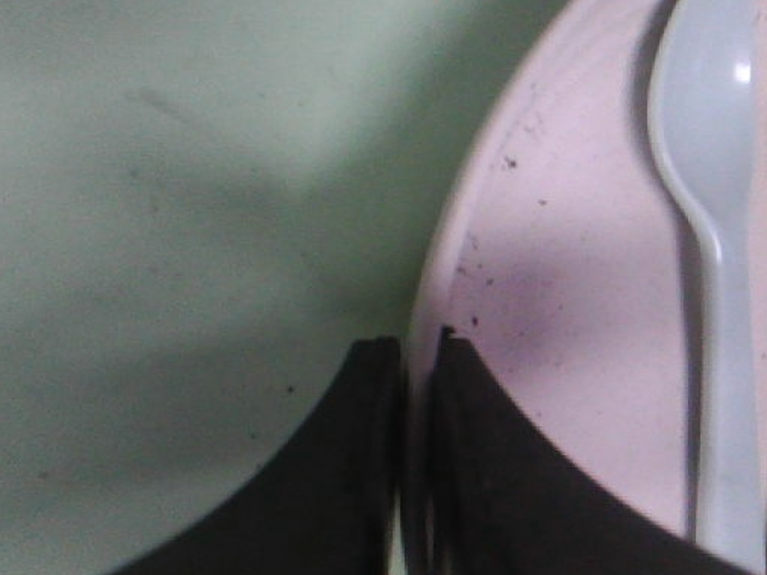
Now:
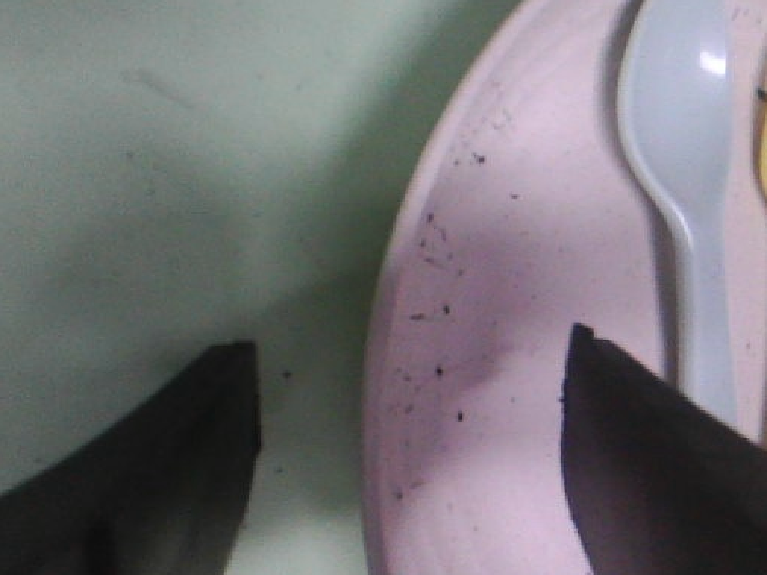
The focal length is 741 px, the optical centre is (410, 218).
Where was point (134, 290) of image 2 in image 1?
[137, 306]
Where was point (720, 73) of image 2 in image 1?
[746, 78]
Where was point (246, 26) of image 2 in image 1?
[248, 42]
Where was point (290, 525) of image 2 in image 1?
hidden
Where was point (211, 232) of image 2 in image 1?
[214, 248]
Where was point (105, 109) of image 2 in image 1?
[108, 129]
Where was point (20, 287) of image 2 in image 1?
[26, 304]
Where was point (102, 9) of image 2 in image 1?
[104, 30]
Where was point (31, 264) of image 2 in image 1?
[36, 281]
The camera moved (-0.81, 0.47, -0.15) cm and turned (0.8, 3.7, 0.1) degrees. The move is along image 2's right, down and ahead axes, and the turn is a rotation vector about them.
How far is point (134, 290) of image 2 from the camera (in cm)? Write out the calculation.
Match in image 1: (137, 306)
Lens distortion: small
Corrected for the turn = (137, 306) rotated by (-0.8, -3.7, -0.1) degrees = (81, 320)
Parallax in x = 81 - 134 = -53 px
Pixels from centre = 81 - 410 = -329 px
Depth = (focal length * move right - pixels from centre * move ahead) / parallax = (741 * (-0.81) - (-329) * (-0.15)) / (-53) = (-600.21 - 49.35) / (-53) = -649.56 / (-53) = 12.3 cm
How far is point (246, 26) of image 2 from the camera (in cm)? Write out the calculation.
Match in image 1: (248, 42)
Lens distortion: small
Corrected for the turn = (248, 42) rotated by (-0.8, -3.7, -0.1) degrees = (197, 50)
Parallax in x = 197 - 246 = -49 px
Pixels from centre = 197 - 410 = -213 px
Depth = (focal length * move right - pixels from centre * move ahead) / parallax = (741 * (-0.81) - (-213) * (-0.15)) / (-49) = (-600.21 - 31.95) / (-49) = -632.16 / (-49) = 12.9 cm
